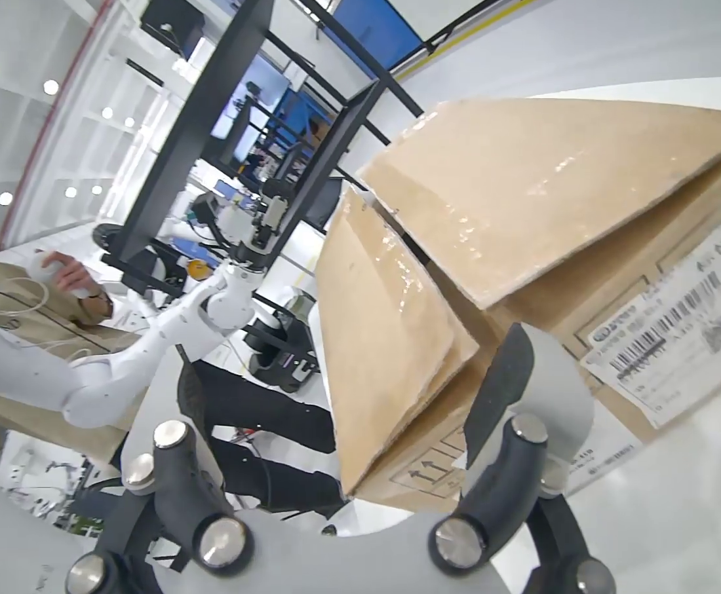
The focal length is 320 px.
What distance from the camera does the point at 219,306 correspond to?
58.1cm

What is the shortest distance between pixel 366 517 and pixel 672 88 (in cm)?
58.1

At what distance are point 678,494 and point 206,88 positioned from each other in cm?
98.5

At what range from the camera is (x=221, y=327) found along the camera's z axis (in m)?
0.607

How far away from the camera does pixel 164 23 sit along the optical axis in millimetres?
2910

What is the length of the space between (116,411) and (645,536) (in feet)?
2.476

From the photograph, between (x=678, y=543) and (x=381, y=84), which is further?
(x=381, y=84)

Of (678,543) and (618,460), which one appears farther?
(618,460)

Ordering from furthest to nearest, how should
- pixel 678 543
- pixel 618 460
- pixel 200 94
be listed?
1. pixel 200 94
2. pixel 618 460
3. pixel 678 543

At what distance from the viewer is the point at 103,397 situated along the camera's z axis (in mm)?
554

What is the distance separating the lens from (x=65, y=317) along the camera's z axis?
0.781 m

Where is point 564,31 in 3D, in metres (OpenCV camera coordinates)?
(1.064, -1.388, 1.640)

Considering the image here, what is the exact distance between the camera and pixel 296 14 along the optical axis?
10.035ft

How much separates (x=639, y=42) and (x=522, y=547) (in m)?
1.834

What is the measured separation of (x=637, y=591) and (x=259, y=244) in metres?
0.570

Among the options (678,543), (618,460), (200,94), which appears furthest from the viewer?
(200,94)

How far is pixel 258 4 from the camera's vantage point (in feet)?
2.356

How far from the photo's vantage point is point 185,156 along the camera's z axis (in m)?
0.845

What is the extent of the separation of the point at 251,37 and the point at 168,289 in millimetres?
686

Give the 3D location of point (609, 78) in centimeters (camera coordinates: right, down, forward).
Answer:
(99.3, -87.2, 125.1)

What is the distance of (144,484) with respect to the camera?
0.073m

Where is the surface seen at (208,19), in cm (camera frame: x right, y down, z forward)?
(-145.8, -265.6, 301.3)
